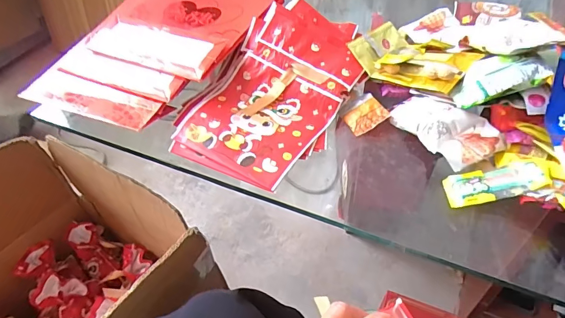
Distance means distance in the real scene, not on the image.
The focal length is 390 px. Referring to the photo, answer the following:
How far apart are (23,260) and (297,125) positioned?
1.908 feet

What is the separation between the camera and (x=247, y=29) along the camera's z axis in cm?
53.1

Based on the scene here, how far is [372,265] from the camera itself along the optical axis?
0.869m

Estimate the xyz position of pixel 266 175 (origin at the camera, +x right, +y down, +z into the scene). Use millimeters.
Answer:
(-17, 18, 420)

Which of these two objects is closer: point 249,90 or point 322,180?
point 249,90

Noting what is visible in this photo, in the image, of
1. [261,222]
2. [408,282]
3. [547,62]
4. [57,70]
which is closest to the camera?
[547,62]

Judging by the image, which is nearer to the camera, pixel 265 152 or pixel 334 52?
pixel 265 152

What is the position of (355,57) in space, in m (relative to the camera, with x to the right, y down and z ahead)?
(0.094, -0.131, 0.507)

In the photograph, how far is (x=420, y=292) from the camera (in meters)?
0.832

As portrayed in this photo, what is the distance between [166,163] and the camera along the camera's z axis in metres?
0.465

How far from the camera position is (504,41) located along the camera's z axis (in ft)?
1.459

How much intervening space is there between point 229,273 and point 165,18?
55.8 cm

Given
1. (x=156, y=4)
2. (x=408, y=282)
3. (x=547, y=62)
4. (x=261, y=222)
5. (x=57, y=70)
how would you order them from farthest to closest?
(x=261, y=222)
(x=408, y=282)
(x=156, y=4)
(x=57, y=70)
(x=547, y=62)

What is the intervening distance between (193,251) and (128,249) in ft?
0.953

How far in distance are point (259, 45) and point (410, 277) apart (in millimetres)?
607

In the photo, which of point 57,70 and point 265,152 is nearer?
point 265,152

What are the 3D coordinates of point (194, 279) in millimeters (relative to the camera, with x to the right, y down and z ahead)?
(-111, 152, 498)

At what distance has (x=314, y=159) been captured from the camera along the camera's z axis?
3.255 ft

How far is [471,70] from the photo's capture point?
461 mm

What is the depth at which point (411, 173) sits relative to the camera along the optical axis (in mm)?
435

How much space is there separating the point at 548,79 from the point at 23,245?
0.837 m

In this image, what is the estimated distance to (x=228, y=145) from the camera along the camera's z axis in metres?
0.450

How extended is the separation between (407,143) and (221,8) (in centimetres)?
32.7
